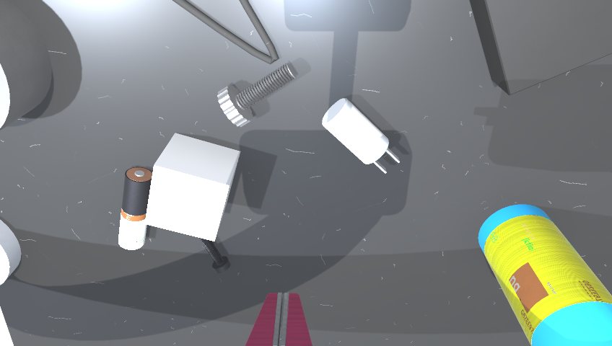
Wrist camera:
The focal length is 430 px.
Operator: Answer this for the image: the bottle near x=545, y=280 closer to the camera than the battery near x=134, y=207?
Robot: Yes
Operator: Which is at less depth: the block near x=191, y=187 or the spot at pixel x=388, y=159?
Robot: block near x=191, y=187
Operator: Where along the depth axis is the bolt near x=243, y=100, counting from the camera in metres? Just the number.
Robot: 0.289
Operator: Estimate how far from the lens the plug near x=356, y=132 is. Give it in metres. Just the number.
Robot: 0.293
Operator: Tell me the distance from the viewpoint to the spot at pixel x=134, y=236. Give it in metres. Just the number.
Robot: 0.349
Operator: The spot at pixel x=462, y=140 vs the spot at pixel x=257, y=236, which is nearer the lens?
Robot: spot at pixel x=462, y=140
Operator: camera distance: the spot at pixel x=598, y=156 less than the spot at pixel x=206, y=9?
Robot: No
